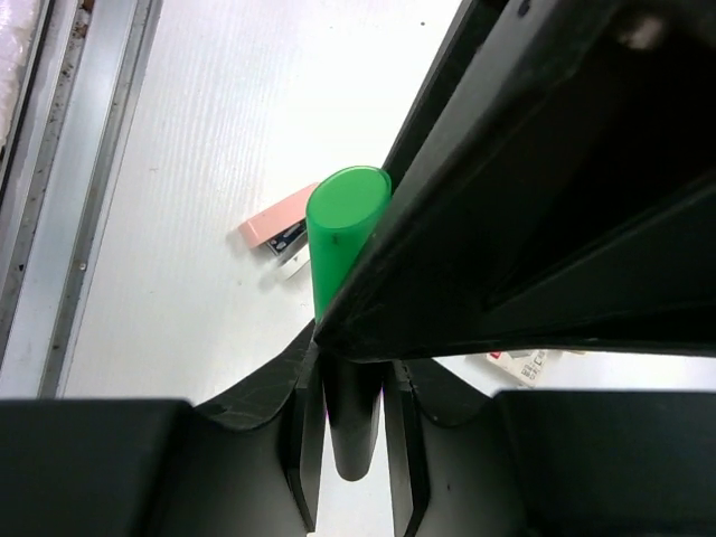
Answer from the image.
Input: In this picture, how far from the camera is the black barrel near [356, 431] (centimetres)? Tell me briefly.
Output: I'd say 12.8 centimetres.
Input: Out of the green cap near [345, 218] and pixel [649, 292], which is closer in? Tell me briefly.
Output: That would be pixel [649, 292].
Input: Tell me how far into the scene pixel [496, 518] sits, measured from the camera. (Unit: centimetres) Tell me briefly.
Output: The camera is 3.1 centimetres from pixel [496, 518].
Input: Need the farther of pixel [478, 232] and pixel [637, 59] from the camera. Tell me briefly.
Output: Pixel [478, 232] is further.
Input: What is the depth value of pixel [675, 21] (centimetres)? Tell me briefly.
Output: I'd say 3.4 centimetres.
